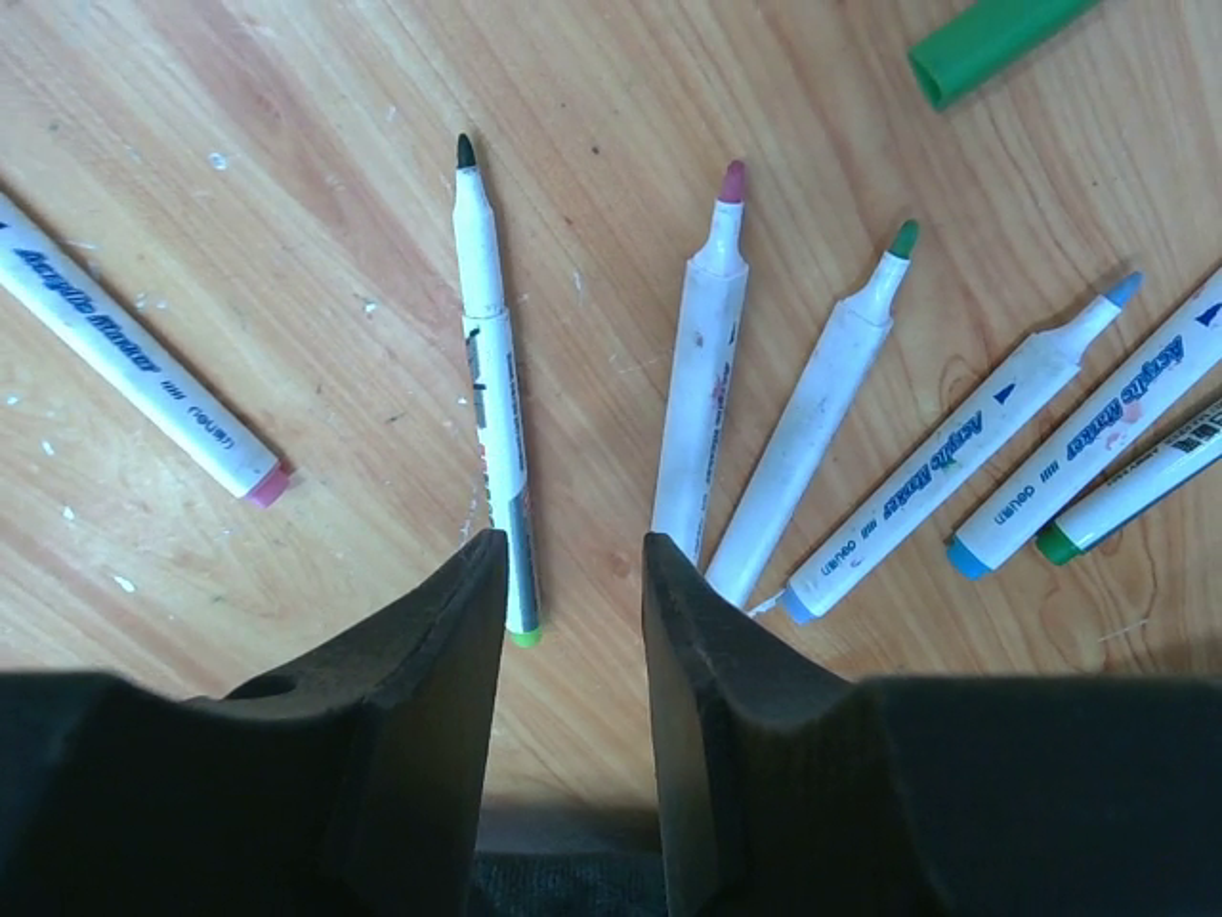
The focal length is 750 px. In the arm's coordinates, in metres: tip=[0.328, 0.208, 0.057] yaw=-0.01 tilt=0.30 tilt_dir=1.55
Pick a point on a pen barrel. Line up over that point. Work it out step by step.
Pen barrel: at (41, 276)
Where the gripper would land: (578, 446)
Error right in the picture ≈ -0.108 m
Error up in the picture ≈ 0.047 m
Picture right, in the arm's axes = (cos(yaw), sin(yaw)) = (cos(-0.01), sin(-0.01)) = (1.000, -0.010)
Picture up, in the arm's axes = (-sin(yaw), cos(yaw)) = (0.010, 1.000)
Move = error right · picture right + error up · picture up = -0.108 · (1.000, -0.010) + 0.047 · (0.010, 1.000) = (-0.108, 0.048) m
Target = tip + move = (0.328, 0.208) + (-0.108, 0.048) = (0.220, 0.256) m
Distance to move = √((-0.108)² + 0.048²) = 0.118 m
Lined up already (within 0.02 m)? 0.118 ≥ 0.02, so no
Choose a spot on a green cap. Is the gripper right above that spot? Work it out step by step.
Green cap: at (995, 33)
Where the gripper would land: (578, 446)
Error right in the picture ≈ 0.072 m
Error up in the picture ≈ 0.090 m
Picture right, in the arm's axes = (cos(yaw), sin(yaw)) = (cos(-0.01), sin(-0.01)) = (1.000, -0.010)
Picture up, in the arm's axes = (-sin(yaw), cos(yaw)) = (0.010, 1.000)
Move = error right · picture right + error up · picture up = 0.072 · (1.000, -0.010) + 0.090 · (0.010, 1.000) = (0.073, 0.089) m
Target = tip + move = (0.328, 0.208) + (0.073, 0.089) = (0.401, 0.297) m
Distance to move = √(0.073² + 0.089²) = 0.115 m
Lined up (within 0.02 m)? 0.115 ≥ 0.02, so no
